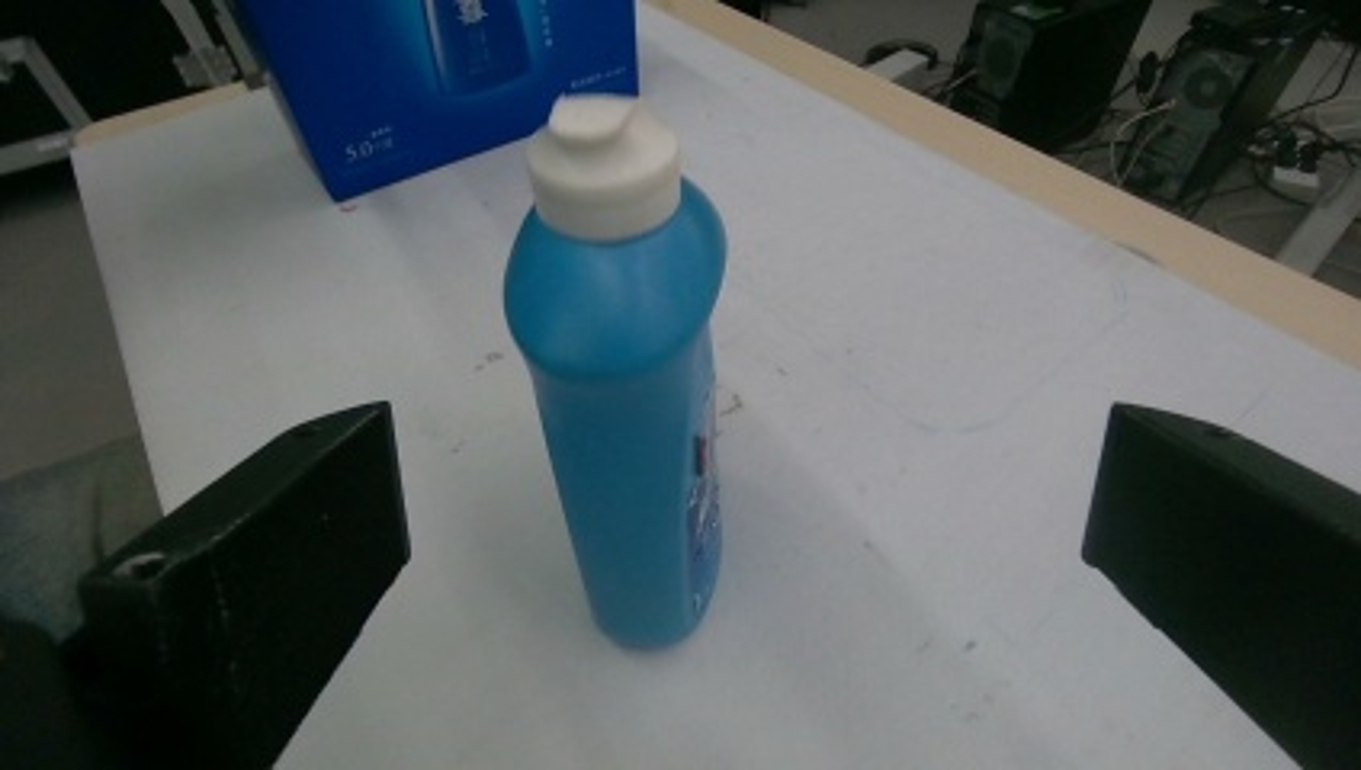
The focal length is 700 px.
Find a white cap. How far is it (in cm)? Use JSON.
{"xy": [601, 152], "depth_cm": 13.4}
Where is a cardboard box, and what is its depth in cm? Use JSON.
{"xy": [418, 81], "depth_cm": 45.1}
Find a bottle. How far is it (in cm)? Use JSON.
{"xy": [621, 242], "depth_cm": 14.5}
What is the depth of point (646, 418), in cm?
16.3
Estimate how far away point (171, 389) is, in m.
0.361
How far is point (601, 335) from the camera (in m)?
0.147
